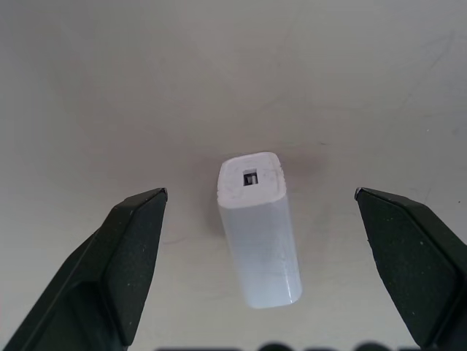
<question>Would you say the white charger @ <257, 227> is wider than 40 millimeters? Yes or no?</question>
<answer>No.</answer>
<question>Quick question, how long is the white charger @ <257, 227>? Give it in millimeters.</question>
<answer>59 millimeters.</answer>
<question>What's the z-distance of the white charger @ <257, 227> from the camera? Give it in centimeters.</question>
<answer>9.5 centimeters.</answer>
